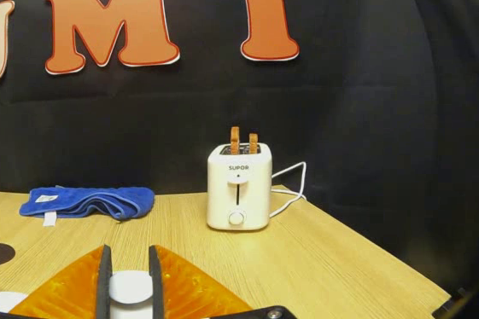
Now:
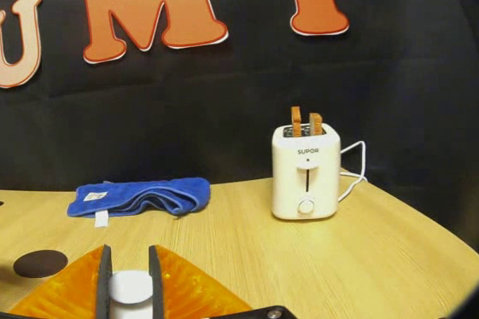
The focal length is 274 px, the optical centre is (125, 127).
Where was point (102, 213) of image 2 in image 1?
[50, 214]
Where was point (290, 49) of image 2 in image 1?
[238, 72]
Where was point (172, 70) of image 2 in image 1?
[125, 85]
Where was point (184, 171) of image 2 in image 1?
[130, 181]
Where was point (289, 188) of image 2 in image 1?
[221, 201]
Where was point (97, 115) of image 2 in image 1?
[52, 123]
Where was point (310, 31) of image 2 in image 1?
[258, 57]
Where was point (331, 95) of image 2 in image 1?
[274, 117]
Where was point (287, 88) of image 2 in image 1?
[232, 108]
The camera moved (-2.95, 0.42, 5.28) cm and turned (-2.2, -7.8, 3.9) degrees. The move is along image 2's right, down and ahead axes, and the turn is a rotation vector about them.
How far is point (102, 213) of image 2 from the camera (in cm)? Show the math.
Same point in image 1: (50, 214)
Lens distortion: too large to triangulate
Depth ≈ 60.8 cm
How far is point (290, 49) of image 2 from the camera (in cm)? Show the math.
Same point in image 1: (238, 72)
Lens distortion: too large to triangulate
Depth ≈ 52.1 cm
